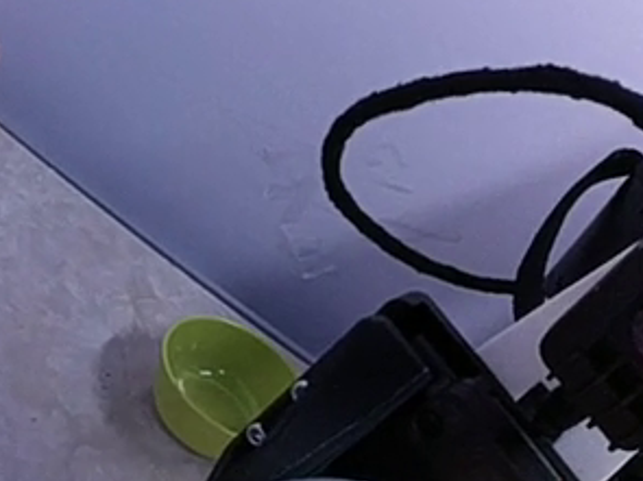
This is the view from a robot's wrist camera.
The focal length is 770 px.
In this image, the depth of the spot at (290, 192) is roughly 71 cm.
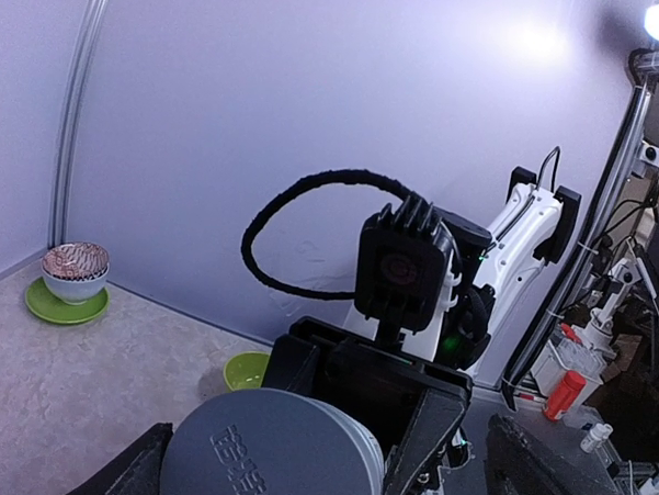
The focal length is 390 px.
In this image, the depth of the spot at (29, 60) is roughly 46 cm.
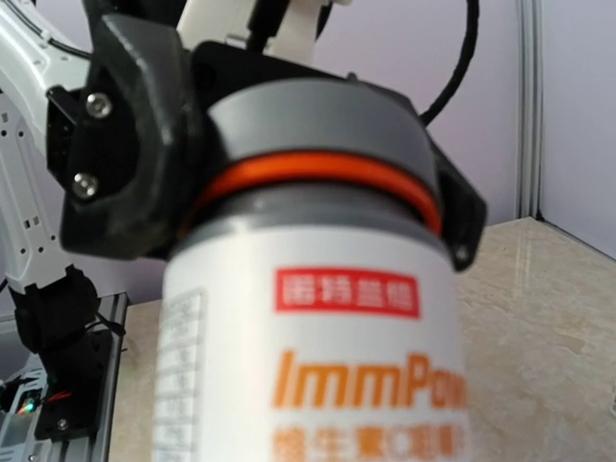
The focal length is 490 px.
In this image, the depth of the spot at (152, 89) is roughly 8 cm.
